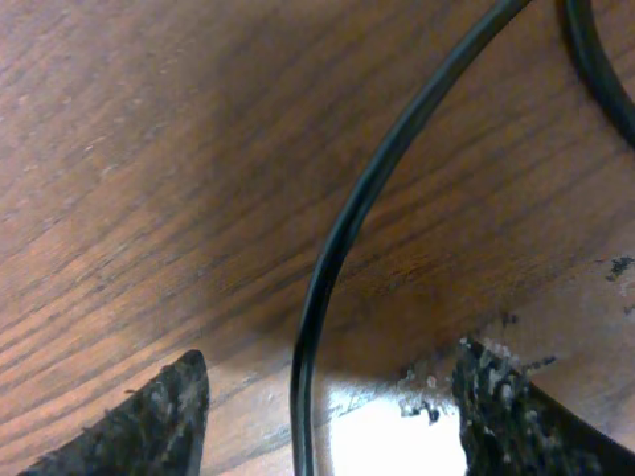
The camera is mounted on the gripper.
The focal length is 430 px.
Camera distance of the spot at (634, 284)?
=> The distance from the camera to the spot at (634, 284) is 0.095 m.
Does the spot at (509, 20) lie farther from the camera than the spot at (77, 193)? Answer yes or no.
=> No.
how far away is the spot at (557, 95) from the camera in this shot
=> As far as I can tell, the spot at (557, 95) is 0.094 m from the camera.
What's the depth to the spot at (303, 172)?
=> The distance from the camera to the spot at (303, 172) is 0.107 m.
What distance is the spot at (140, 212) from the camera at?
=> The distance between the camera and the spot at (140, 212) comes out to 0.116 m.
